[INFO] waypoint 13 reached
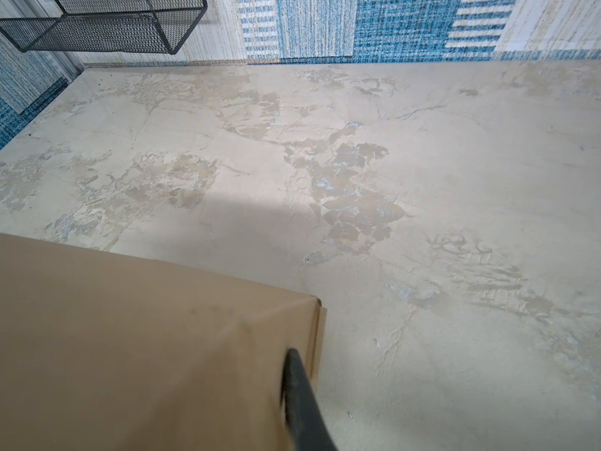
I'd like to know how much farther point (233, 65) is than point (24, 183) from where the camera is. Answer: 4.3 inches
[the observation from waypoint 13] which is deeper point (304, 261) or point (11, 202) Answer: point (11, 202)
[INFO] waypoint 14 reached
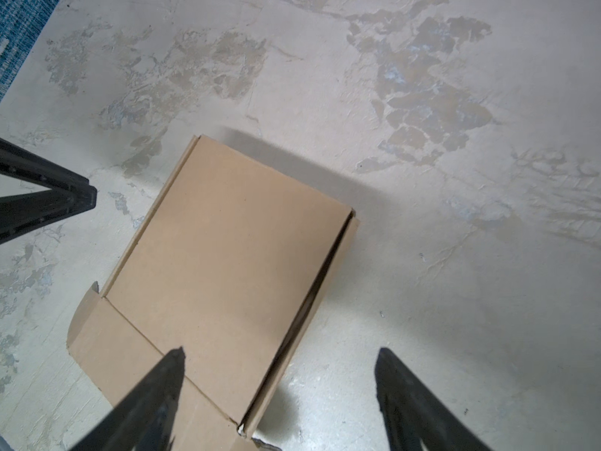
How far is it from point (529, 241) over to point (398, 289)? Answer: 3.9 inches
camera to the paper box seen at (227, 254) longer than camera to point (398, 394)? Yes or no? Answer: yes
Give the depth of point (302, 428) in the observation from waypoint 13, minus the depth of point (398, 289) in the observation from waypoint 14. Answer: -5.8 inches
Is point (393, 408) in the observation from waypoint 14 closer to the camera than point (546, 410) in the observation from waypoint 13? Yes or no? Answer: yes
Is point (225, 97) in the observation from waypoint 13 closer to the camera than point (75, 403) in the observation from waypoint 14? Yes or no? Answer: no
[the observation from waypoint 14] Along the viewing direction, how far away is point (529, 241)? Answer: 8.0 inches
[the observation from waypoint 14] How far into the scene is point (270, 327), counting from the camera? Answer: 6.7 inches
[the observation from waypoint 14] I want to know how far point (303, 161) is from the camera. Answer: 9.8 inches
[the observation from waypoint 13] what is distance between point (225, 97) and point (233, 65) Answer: 3.6 inches
